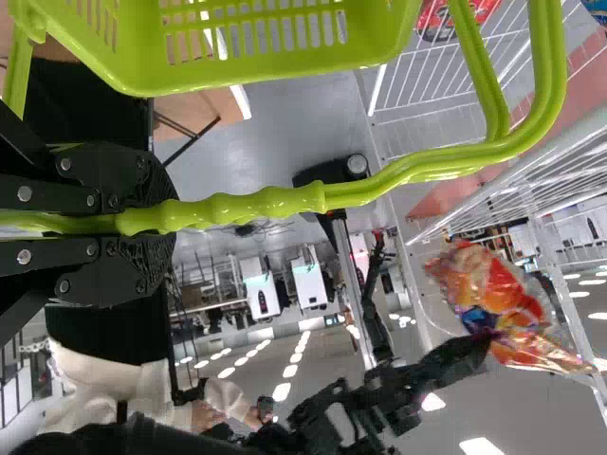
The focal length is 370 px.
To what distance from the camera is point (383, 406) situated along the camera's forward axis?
0.455m

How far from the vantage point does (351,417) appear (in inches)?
18.90

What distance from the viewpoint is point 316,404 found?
1.608ft

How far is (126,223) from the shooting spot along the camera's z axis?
14.7 cm

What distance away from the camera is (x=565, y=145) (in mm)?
244

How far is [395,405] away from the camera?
0.453 metres

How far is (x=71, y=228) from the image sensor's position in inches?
5.55

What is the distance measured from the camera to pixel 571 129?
0.236 metres

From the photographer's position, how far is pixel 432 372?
18.40 inches
